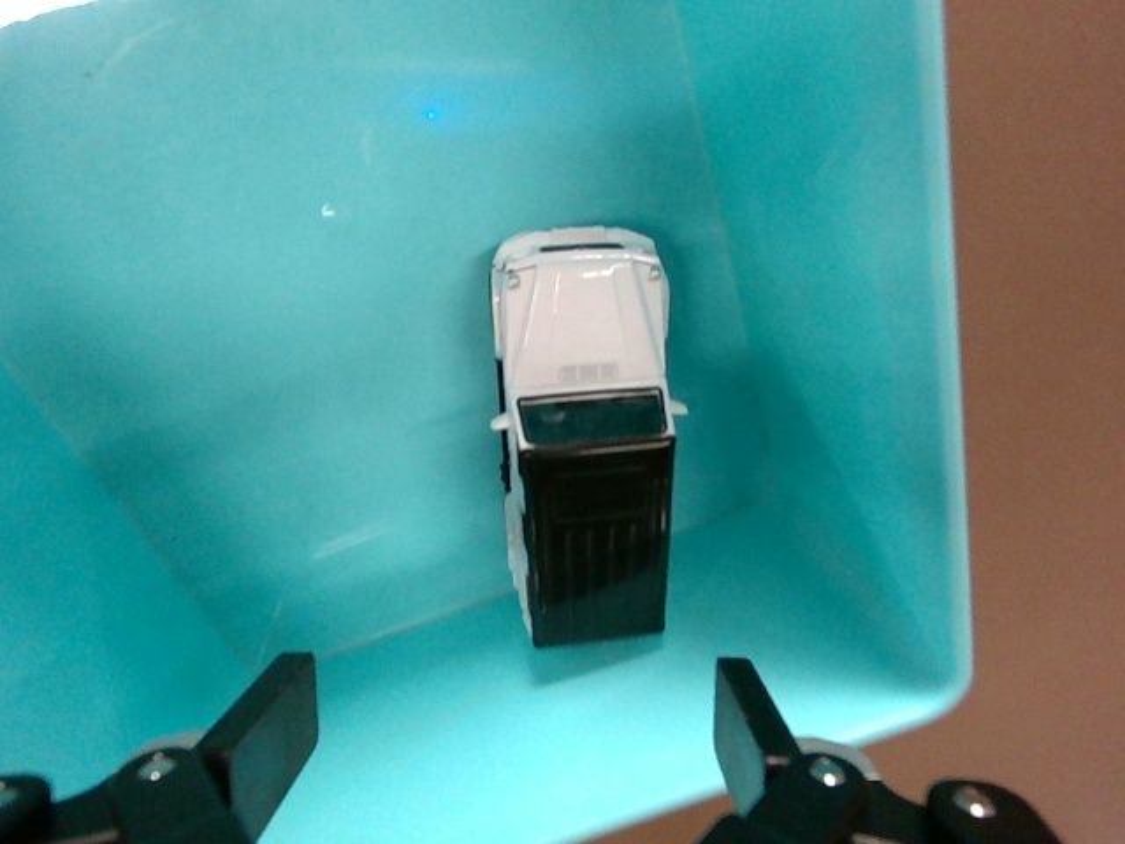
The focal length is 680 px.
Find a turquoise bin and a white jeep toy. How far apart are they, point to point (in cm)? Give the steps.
Turquoise bin: pixel (259, 197), depth ≈ 19.3 cm
White jeep toy: pixel (580, 294), depth ≈ 18.9 cm
Gap in the image plane ≈ 9.6 cm
Depth gap = 19.3 - 18.9 = 0.4 cm
Distance = sqrt(gap in the image plane^2 + depth gap^2) = sqrt(9.6^2 + 0.4^2) = 9.6 cm
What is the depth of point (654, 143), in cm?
20.4
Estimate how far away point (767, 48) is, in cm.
15.7
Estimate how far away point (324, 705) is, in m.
0.25
